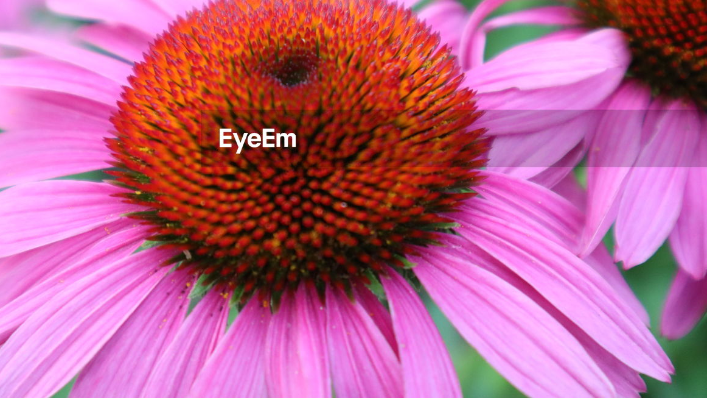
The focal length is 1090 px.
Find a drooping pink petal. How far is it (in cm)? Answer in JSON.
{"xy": [572, 292], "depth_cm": 10.7}
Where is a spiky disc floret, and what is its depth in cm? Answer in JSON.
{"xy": [333, 115], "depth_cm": 10.9}
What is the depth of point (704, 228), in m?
0.118
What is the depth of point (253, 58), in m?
0.115
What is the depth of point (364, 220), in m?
0.107
